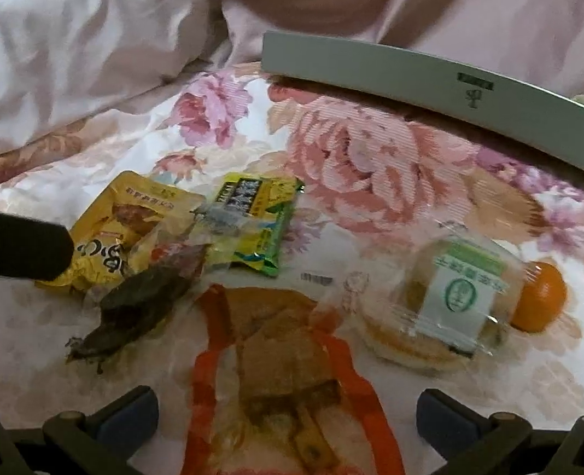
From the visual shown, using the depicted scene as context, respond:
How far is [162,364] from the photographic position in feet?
0.508

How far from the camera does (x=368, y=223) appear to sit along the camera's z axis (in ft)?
0.831

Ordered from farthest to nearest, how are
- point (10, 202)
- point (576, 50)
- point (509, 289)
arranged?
point (576, 50) → point (10, 202) → point (509, 289)

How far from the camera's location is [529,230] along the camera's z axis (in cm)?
22.5

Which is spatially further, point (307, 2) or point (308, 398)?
point (307, 2)

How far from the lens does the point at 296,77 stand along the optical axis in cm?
32.2

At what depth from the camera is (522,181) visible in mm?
221

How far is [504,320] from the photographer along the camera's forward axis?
0.446 feet

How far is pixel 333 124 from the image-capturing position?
11.61 inches

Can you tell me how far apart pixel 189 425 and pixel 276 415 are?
34mm

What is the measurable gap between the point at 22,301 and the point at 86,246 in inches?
1.77

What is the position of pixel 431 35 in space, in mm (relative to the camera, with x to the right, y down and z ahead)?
(194, -292, 501)

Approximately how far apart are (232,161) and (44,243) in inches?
8.89

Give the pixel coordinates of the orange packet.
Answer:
[288,380]

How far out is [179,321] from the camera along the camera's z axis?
0.559 ft

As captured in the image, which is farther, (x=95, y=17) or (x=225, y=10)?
(x=225, y=10)

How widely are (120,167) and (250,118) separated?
0.116 metres

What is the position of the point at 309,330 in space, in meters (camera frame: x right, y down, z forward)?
(0.007, 0.037, 0.159)
